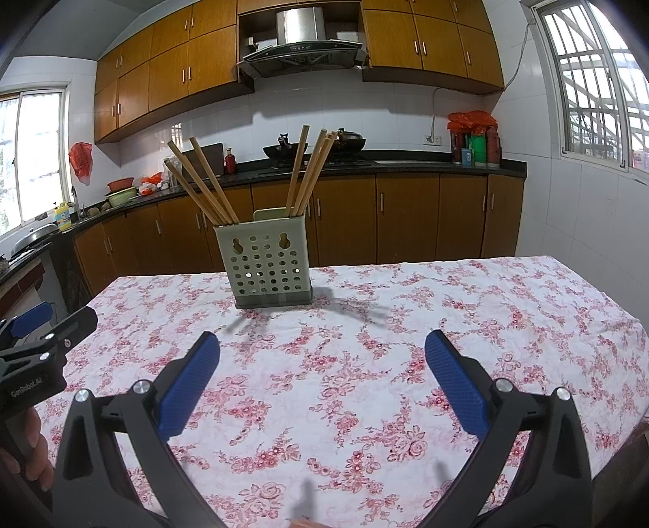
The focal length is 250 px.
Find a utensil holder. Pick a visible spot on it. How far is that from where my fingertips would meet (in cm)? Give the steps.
Where the fingertips would meet: pixel (324, 333), depth ≈ 12.9 cm
Utensil holder: pixel (264, 254), depth ≈ 34.9 cm
Forward = object depth − fingertip depth = 34.9 − 12.9 = 22.0 cm
Right of the fingertips ≈ -8.4 cm
Down from the fingertips ≈ -5.2 cm
Straight-line distance = √(forward² + right² + down²) = √(22.0² + (-8.4)² + (-5.2)²) = 24.1 cm
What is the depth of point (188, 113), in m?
1.678
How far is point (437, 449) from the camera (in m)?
0.155
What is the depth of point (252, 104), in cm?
166.6
